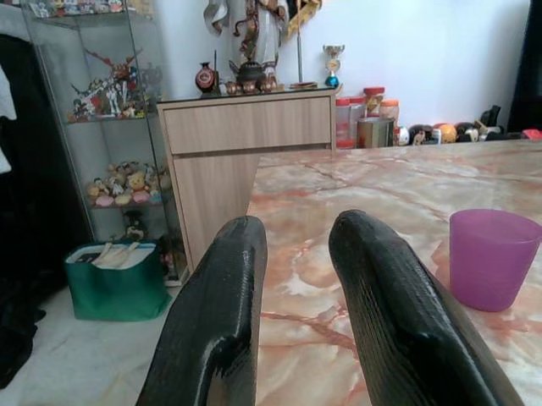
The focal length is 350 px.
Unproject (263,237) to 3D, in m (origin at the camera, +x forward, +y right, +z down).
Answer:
(0.094, -0.003, 0.010)

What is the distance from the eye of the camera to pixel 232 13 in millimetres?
1282

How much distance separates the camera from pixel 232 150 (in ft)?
3.831

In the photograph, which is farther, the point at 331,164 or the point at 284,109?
the point at 284,109

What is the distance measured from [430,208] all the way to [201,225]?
88.9cm

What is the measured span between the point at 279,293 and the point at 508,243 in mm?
220

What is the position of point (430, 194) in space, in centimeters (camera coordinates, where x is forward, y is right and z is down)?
(62.6, 28.6, -1.4)

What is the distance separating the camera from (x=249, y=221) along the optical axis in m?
0.092

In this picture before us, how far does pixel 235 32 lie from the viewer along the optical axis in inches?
51.51

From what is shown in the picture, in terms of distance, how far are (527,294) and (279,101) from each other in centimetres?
89.4

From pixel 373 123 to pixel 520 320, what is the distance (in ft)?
3.752

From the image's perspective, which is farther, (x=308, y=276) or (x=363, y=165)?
(x=363, y=165)

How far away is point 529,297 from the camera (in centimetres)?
34.0

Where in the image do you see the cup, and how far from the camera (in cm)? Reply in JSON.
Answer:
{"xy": [494, 257], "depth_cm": 29.4}

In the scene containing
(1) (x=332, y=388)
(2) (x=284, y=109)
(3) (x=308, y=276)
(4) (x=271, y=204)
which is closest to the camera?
(1) (x=332, y=388)

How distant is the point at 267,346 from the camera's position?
0.987 ft

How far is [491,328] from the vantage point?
30.3 cm

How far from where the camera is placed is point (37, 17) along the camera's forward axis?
51.81 inches
